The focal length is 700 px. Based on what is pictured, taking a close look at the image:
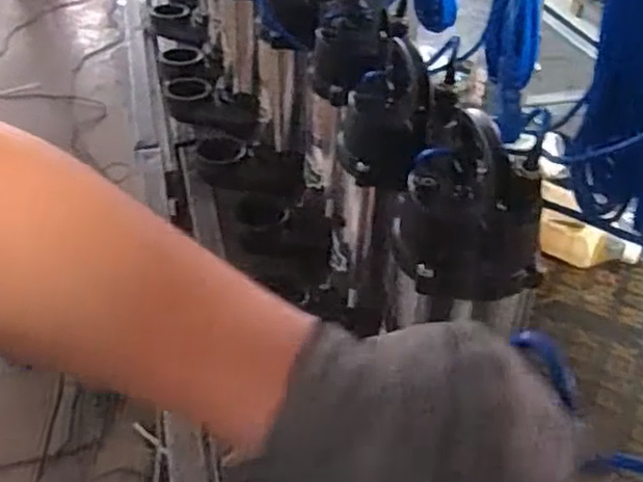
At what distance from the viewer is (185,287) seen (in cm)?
33.8

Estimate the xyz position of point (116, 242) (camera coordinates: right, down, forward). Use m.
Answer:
(-0.095, -0.001, 0.349)

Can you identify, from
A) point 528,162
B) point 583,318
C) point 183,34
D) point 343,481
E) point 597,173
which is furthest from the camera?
point 183,34

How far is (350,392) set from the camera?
0.303 m

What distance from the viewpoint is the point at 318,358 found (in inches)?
12.41

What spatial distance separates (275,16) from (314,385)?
2.261ft

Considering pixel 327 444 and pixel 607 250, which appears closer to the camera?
pixel 327 444

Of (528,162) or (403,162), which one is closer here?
(528,162)

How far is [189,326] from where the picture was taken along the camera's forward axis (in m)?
0.331

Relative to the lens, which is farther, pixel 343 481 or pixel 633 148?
pixel 633 148

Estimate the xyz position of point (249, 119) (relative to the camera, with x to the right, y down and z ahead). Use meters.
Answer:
(-0.113, -0.194, 1.129)

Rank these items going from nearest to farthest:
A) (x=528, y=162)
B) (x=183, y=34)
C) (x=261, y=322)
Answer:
(x=261, y=322) → (x=528, y=162) → (x=183, y=34)

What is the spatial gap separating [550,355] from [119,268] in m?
0.208

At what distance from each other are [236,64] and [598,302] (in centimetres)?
66.9

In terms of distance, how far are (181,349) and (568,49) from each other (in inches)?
58.98

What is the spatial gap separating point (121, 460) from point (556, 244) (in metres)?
1.127

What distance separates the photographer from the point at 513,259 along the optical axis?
54.8 cm

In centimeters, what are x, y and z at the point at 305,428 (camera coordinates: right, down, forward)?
(-0.5, 7.5, 30.1)

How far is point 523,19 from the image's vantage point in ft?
2.263

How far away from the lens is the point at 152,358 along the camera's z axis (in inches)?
13.18

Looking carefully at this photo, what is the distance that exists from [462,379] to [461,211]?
27.3 centimetres

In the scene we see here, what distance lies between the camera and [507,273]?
0.556m

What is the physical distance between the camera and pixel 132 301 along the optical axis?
1.120ft
